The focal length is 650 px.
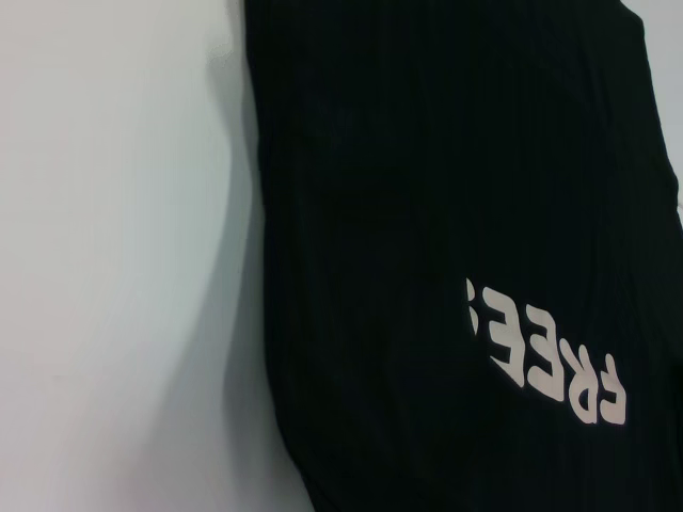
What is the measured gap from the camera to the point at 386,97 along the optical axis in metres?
0.340

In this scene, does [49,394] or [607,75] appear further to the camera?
[607,75]

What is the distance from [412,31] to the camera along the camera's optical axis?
386 millimetres

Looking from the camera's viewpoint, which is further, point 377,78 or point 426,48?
point 426,48

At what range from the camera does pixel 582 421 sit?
38.7 centimetres

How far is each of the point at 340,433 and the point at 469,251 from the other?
0.505 feet

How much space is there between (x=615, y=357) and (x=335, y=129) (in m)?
0.272

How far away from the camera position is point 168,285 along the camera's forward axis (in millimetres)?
226

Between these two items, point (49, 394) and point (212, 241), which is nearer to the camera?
point (49, 394)

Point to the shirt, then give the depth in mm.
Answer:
(448,192), 363 mm

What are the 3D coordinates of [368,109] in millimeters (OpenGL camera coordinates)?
(17, 75, -322)

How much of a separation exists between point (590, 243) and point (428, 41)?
194 millimetres

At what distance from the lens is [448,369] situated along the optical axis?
310mm

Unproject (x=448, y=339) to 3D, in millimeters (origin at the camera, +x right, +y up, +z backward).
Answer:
(56, -39, -316)

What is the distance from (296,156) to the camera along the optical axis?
271 millimetres

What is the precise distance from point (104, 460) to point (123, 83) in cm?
13.3

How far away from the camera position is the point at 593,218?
49.2cm

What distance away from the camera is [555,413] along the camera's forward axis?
0.368m
